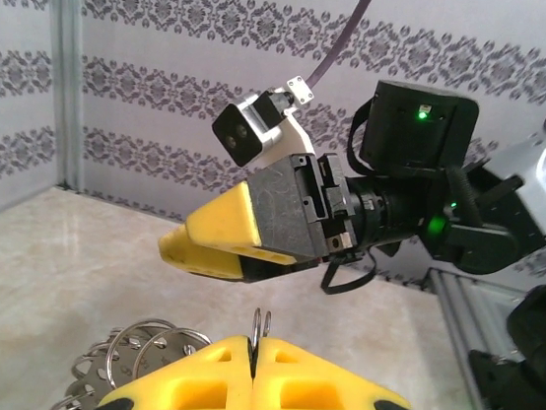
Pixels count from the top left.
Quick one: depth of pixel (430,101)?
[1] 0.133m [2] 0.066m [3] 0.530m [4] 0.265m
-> [4] 0.265m
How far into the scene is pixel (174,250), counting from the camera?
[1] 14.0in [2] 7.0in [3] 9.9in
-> [3] 9.9in
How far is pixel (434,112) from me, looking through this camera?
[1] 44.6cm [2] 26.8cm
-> [2] 26.8cm
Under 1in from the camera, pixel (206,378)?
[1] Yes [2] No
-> [2] No
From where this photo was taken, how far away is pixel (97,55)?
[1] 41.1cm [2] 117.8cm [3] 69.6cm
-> [3] 69.6cm
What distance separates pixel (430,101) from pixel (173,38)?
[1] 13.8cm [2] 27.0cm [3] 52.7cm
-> [3] 52.7cm
